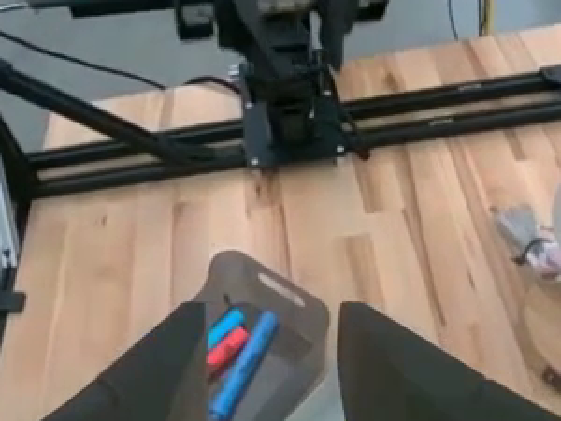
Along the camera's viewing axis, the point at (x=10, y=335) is 65.9 centimeters out.
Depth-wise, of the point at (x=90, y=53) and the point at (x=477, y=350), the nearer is the point at (x=477, y=350).
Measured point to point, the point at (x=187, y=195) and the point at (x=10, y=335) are 27.1 centimeters apart.
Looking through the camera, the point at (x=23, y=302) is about 68.6 centimeters away.
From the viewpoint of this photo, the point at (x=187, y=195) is 76.8 centimeters away.
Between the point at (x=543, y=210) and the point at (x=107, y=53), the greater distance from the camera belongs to the point at (x=107, y=53).
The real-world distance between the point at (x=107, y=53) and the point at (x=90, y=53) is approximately 7.5 centimeters.
